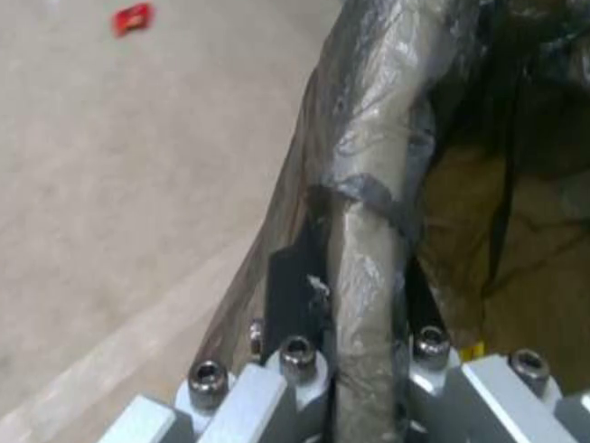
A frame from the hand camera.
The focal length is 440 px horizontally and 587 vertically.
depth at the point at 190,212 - 58.8 cm.
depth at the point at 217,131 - 67.4 cm.
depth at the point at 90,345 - 48.5 cm.
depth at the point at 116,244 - 54.4 cm.
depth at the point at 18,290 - 50.8 cm.
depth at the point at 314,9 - 86.4 cm.
